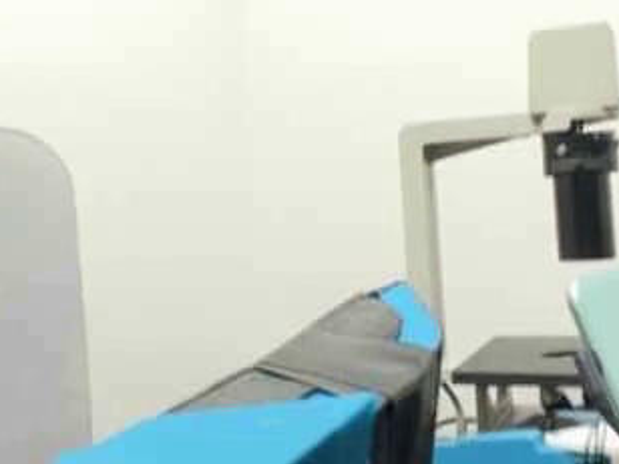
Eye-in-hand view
What's the distance to the spot at (519, 201) from the camera position? I need it in centimeters.
101.2 centimetres.

Camera distance of the spot at (374, 49)? I need it in centimeters.
110.1 centimetres.

Camera distance of the spot at (133, 258)? I need it in centimeters.
109.0 centimetres.

Which is closest to the camera between the spot at (388, 47) and the spot at (513, 414)?
The spot at (513, 414).

Kindly provide the distance between the spot at (374, 49) and the spot at (300, 75). I need it in centimeters.
11.9 centimetres.

Depth estimate for the spot at (157, 175), please. I need it in centimeters.
112.3 centimetres.

Tell me the distance from the camera to the spot at (300, 75). I need it in centimeters.
117.4 centimetres.

Distance, the spot at (133, 258) to the spot at (388, 47)? I need it in centimeters.
40.4 centimetres.

